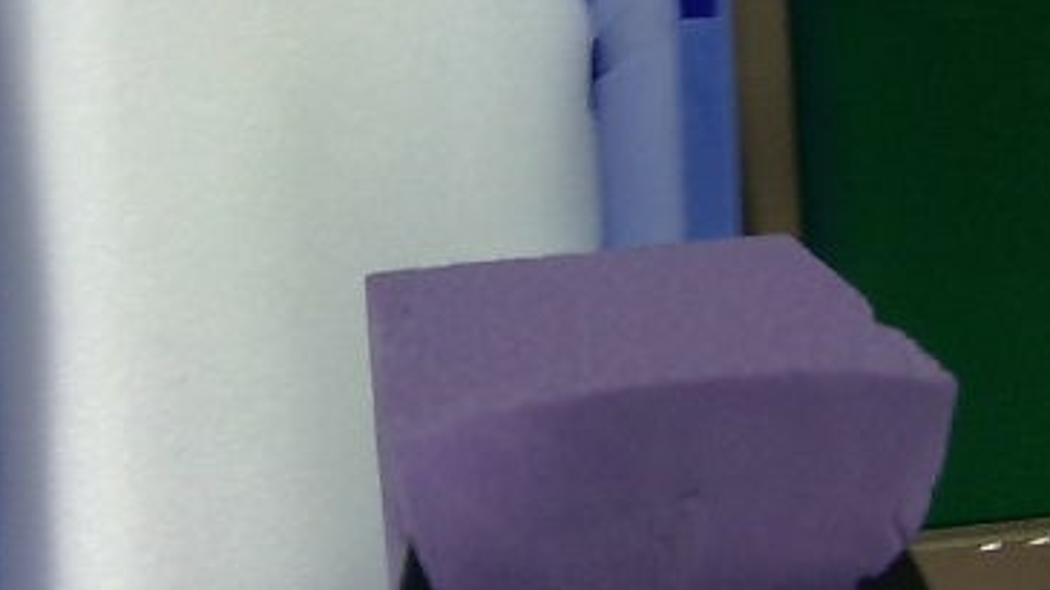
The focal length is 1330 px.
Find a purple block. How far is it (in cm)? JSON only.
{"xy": [657, 459], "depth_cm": 13.5}
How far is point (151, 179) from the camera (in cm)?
36.9
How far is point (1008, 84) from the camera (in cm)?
35.3
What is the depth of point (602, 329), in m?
0.147
